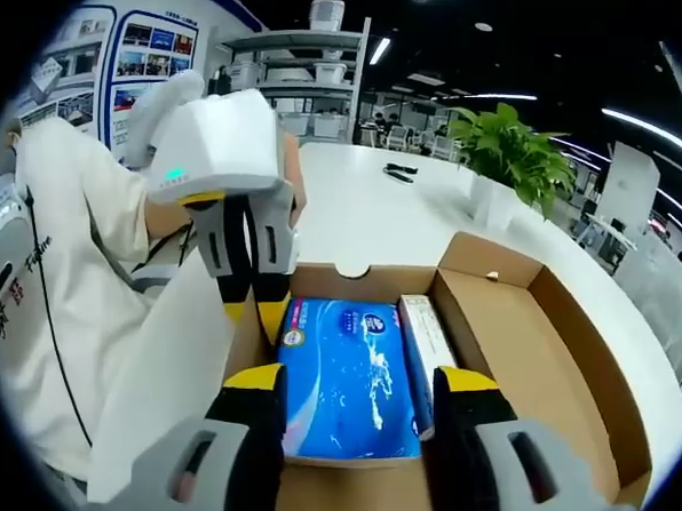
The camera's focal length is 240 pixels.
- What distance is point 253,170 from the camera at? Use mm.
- Roughly 103 millimetres.
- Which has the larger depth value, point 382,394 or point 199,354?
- Point 199,354.
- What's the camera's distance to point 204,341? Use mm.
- Roughly 216 millimetres.
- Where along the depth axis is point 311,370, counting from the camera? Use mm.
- Roughly 148 millimetres.
